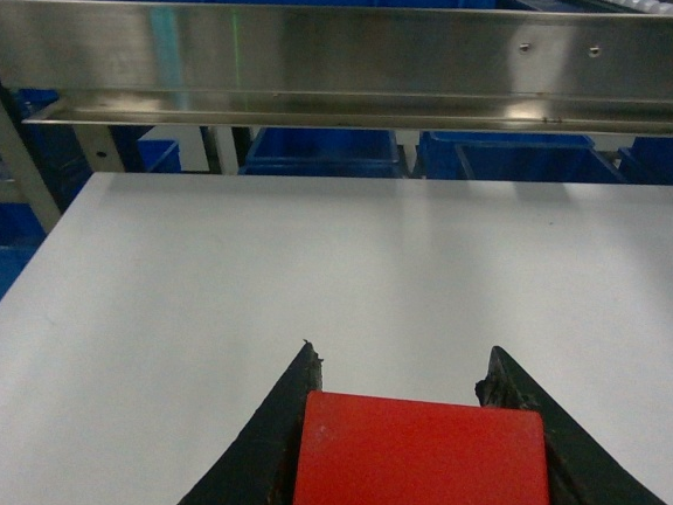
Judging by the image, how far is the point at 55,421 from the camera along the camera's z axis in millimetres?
318

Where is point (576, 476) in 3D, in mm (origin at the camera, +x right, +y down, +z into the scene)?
(33, 31, 62)

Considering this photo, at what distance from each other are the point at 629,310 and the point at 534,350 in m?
0.101

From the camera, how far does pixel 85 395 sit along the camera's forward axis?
0.331 m

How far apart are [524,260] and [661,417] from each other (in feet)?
0.533

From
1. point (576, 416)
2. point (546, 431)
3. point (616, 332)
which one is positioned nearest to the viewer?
point (546, 431)

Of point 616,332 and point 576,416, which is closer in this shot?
point 576,416

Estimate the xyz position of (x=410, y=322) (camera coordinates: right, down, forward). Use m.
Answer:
(0.059, 0.055, 0.369)

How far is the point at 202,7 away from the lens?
13.85 inches

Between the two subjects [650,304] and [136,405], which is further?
[650,304]

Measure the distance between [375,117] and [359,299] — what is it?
0.168m

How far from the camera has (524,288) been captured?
0.394 m

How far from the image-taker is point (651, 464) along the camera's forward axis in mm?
285

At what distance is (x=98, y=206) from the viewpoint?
48.3 centimetres

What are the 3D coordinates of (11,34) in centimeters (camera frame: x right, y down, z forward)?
(-25.7, -17.3, 38.2)

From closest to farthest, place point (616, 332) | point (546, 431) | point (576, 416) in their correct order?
point (546, 431), point (576, 416), point (616, 332)

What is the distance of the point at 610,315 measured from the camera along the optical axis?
37.3 cm

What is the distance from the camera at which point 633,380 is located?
32.9cm

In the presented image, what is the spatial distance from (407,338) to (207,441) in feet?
0.518

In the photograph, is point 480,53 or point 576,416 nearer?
point 576,416

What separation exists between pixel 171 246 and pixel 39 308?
0.114m

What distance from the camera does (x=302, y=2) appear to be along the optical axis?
0.369 meters

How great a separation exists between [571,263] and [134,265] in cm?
39.2
